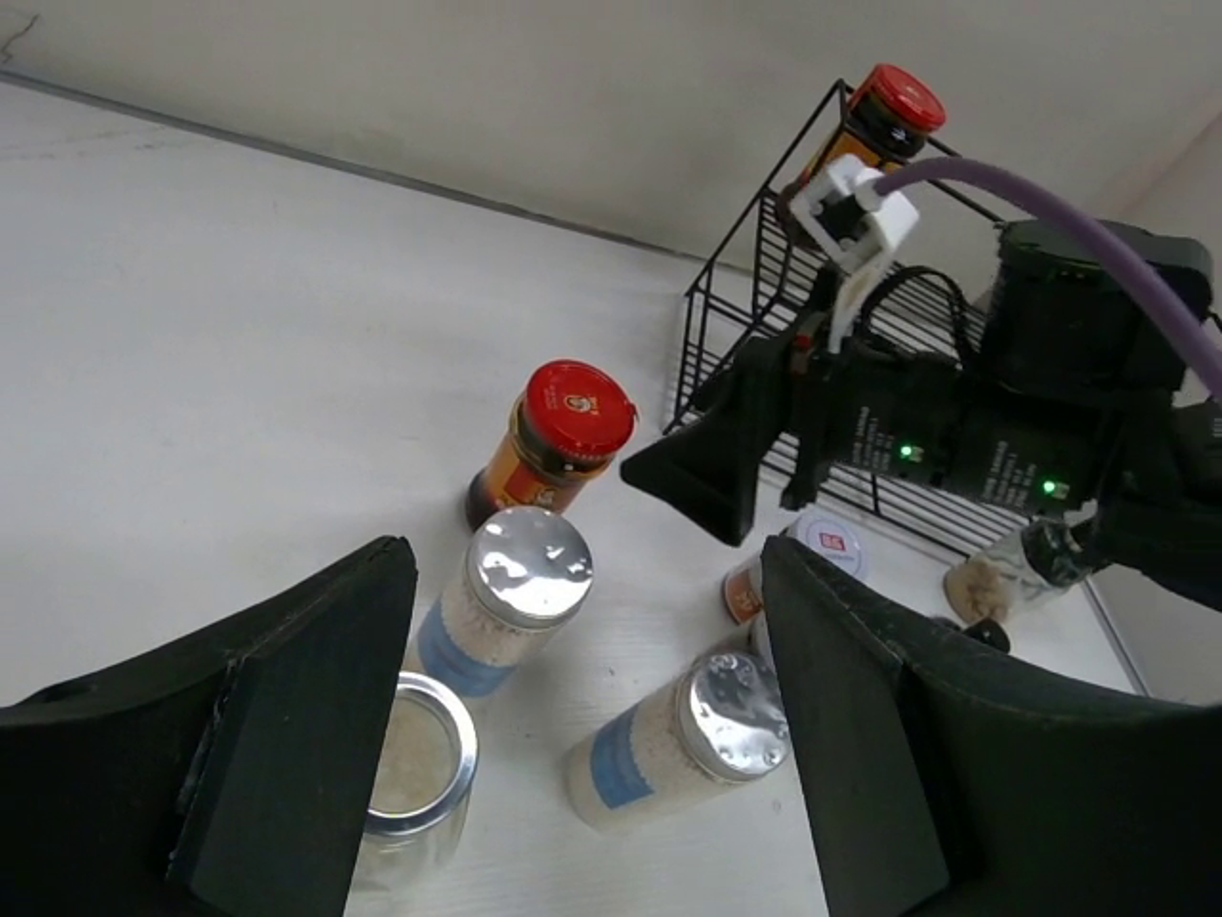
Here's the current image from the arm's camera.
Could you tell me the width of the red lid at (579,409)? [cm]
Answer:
6.3 cm
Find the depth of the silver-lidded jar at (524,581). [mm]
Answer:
330 mm
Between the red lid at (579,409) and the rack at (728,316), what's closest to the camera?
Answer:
The red lid
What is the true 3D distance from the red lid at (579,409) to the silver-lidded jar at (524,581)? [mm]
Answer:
121 mm
